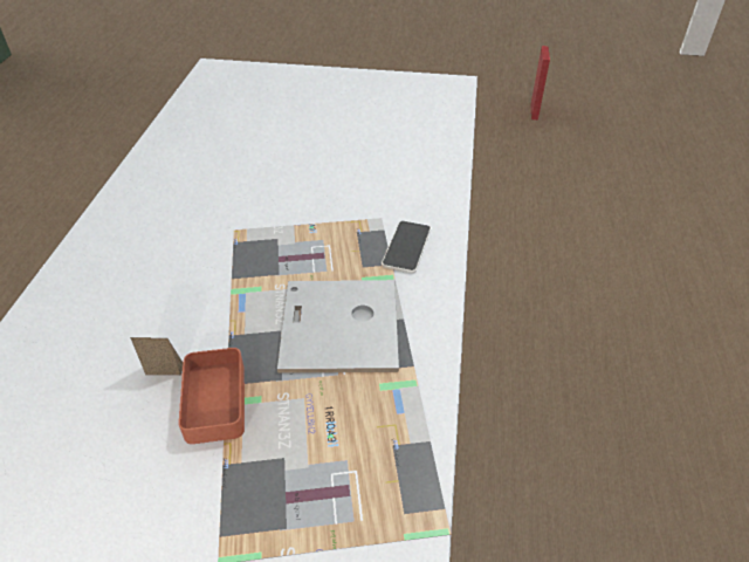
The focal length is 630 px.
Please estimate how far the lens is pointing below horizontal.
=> 44 degrees
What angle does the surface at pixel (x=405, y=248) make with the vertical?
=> 90 degrees
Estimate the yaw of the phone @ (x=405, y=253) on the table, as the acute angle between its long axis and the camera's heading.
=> 16 degrees
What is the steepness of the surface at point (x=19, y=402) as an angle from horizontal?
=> 0 degrees
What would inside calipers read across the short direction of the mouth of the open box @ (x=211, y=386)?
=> 3 inches
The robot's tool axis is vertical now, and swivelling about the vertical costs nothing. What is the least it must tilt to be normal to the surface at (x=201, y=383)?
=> 0 degrees
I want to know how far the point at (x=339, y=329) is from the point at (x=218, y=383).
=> 9 inches
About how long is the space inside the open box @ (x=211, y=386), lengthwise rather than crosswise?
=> 6 inches
